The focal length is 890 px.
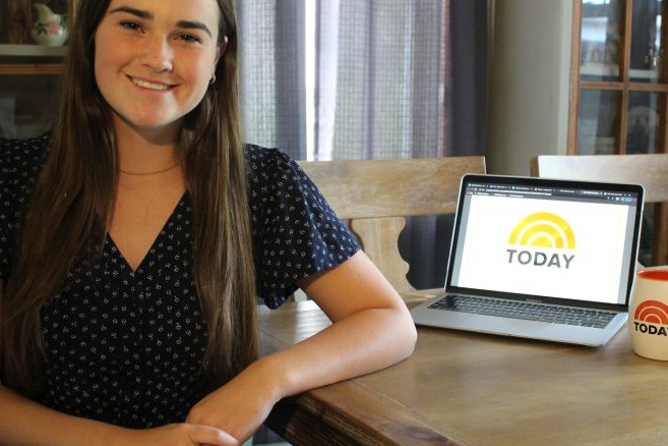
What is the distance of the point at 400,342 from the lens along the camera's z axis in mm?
1077

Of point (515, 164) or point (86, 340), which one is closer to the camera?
point (86, 340)

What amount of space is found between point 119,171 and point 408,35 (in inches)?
71.0

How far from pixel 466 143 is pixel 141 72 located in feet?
6.42

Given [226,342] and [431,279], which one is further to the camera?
[431,279]

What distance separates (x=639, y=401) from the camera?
0.93 meters

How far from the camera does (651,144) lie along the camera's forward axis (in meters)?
3.12

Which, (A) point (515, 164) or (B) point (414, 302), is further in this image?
(A) point (515, 164)

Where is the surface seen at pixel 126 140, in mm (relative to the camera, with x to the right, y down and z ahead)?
(-286, -114, 1222)

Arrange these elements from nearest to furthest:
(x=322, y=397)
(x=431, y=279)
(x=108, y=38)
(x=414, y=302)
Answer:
(x=322, y=397), (x=108, y=38), (x=414, y=302), (x=431, y=279)

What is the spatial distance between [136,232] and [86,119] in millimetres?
169

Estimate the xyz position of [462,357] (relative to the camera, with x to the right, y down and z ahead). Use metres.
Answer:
(0.16, 0.16, 1.09)

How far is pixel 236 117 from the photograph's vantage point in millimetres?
1248

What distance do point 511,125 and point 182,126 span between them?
6.80 ft

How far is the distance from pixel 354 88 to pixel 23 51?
1.06m

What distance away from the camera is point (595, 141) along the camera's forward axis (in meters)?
3.02

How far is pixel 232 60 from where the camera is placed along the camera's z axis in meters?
1.26

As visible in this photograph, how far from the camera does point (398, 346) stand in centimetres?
107

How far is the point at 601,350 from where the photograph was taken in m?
1.13

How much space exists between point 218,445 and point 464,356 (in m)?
0.32

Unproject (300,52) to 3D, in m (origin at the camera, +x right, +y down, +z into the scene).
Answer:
(-0.10, -0.51, 2.63)

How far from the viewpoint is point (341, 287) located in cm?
120

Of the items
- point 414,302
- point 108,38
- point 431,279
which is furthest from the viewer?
point 431,279
